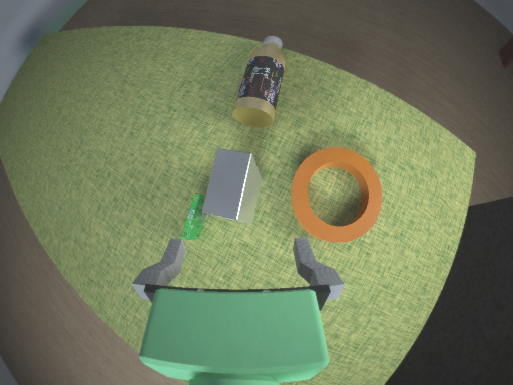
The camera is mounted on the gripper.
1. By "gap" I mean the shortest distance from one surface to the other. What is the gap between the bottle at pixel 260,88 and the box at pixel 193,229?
4.3 inches
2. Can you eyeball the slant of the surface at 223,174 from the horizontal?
0°
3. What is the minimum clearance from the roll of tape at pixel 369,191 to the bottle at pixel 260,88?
2.5 inches
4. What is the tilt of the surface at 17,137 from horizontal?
0°
